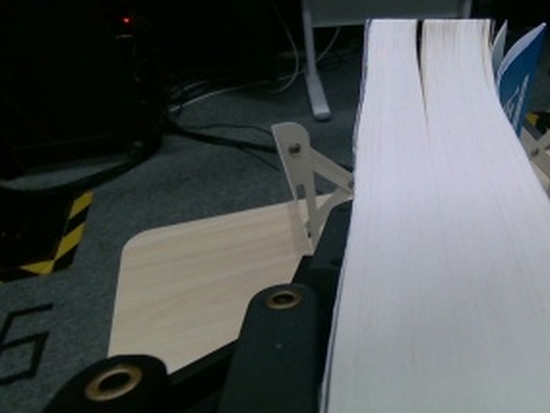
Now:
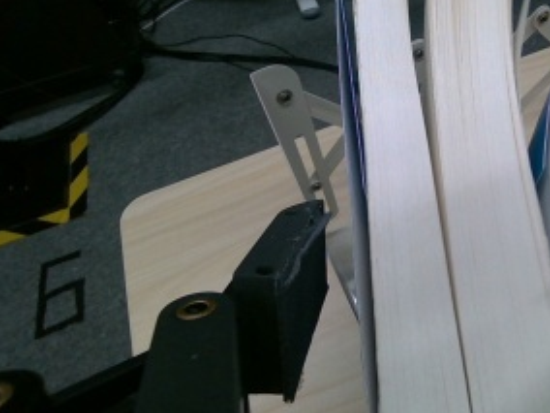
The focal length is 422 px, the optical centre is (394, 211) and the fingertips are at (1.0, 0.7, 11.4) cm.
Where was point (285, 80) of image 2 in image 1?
[298, 135]
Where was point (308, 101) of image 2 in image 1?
[313, 157]
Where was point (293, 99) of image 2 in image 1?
[301, 152]
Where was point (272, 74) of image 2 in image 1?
[287, 129]
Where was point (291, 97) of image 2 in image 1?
[300, 150]
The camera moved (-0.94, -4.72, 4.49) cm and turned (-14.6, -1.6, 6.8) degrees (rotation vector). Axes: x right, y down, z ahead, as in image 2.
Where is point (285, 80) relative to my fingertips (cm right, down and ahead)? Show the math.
In image 1: (298, 135)
Lens distortion: small
With the camera's turn undone = (298, 135) rotated by (14.6, 1.6, -6.8) degrees = (288, 30)
Parallax in y = 30 − 80 = -50 px
Pixels from centre = 30 − 211 = -181 px
Depth = (focal length × move down − pixels from centre × move ahead) / parallax = (422 × (-4.72) − (-181) × 4.49) / (-50) = (-1991.84 − (-812.69)) / (-50) = -1179.15 / (-50) = 23.6 cm
Right of the camera = (x − centre x) × depth / focal length = (285 − 394) × 23.6 / 422 = -6.1 cm
Down from the camera = (y − centre y) × depth / focal length = (80 − 211) × 23.6 / 422 = -7.3 cm
Offset = (right, down, depth) − fingertips = (-6.1, -7.3, 23.6) − (1.0, 0.7, 11.4) = (-7.1, -8.0, 12.2) cm
Between the fingers? no
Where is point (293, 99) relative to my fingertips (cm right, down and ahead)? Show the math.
In image 1: (301, 152)
Lens distortion: small
With the camera's turn undone = (301, 152) rotated by (14.6, 1.6, -6.8) degrees = (294, 49)
Parallax in y = 49 − 99 = -50 px
Pixels from centre = 49 − 211 = -162 px
Depth = (focal length × move down − pixels from centre × move ahead) / parallax = (422 × (-4.72) − (-162) × 4.49) / (-50) = (-1991.84 − (-727.38)) / (-50) = -1264.46 / (-50) = 25.3 cm
Right of the camera = (x − centre x) × depth / focal length = (293 − 394) × 25.3 / 422 = -6.1 cm
Down from the camera = (y − centre y) × depth / focal length = (99 − 211) × 25.3 / 422 = -6.7 cm
Offset = (right, down, depth) − fingertips = (-6.1, -6.7, 25.3) − (1.0, 0.7, 11.4) = (-7.1, -7.4, 13.9) cm
Between the fingers? no
